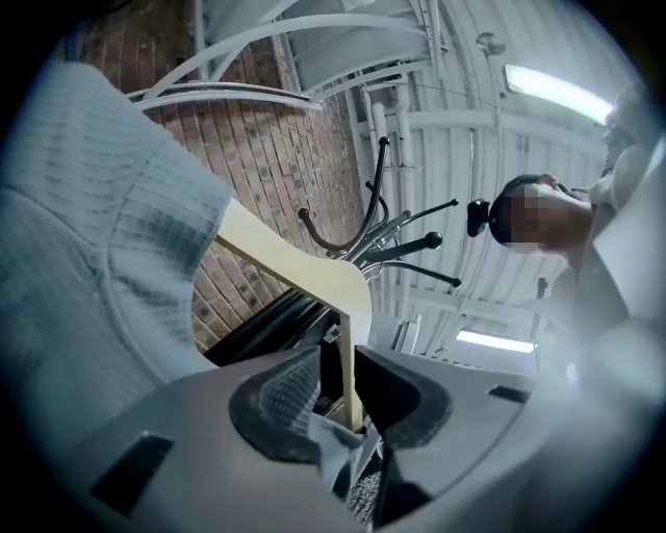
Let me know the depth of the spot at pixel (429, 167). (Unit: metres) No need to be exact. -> 1.19
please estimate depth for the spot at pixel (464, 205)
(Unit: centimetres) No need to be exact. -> 119
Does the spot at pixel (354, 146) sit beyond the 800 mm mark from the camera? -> yes
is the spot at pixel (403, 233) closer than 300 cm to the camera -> yes
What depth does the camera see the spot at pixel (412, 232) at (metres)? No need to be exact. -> 1.63
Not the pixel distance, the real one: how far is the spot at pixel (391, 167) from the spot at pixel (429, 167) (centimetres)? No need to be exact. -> 48
